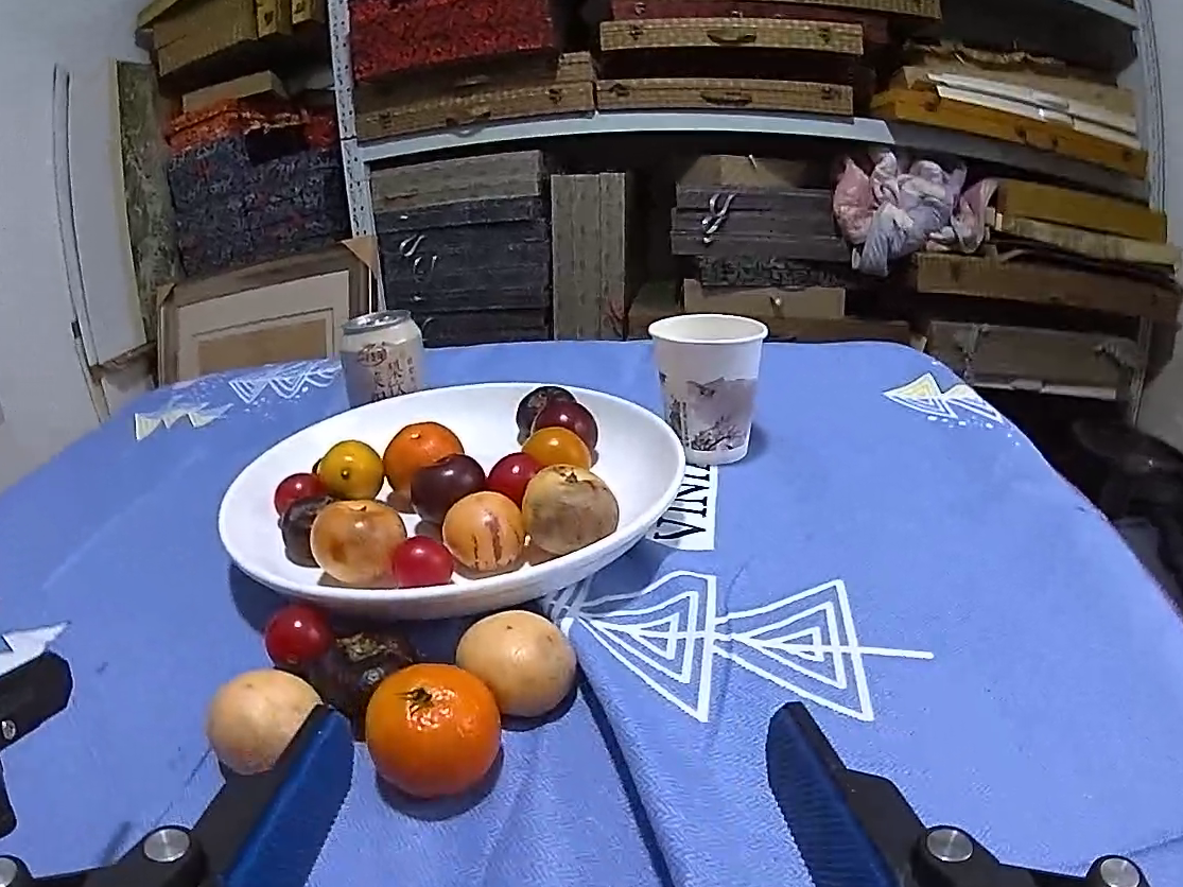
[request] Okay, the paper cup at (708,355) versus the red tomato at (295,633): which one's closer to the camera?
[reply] red tomato
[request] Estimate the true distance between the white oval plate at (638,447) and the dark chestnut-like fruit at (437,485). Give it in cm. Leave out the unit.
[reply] 12.5
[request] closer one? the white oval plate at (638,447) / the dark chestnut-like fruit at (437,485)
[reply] dark chestnut-like fruit
